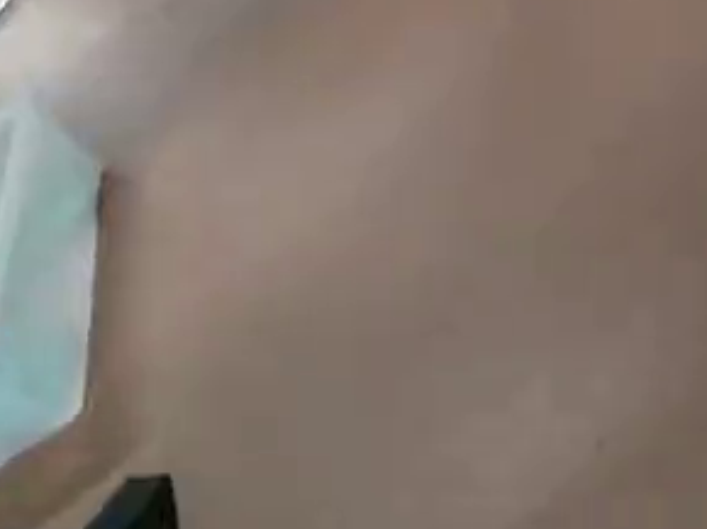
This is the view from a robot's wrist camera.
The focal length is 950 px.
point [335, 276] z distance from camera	25.0 inches
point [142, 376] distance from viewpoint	28.2 inches
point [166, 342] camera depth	28.4 inches
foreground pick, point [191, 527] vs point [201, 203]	point [191, 527]
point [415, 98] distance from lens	26.7 inches
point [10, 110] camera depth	34.8 inches
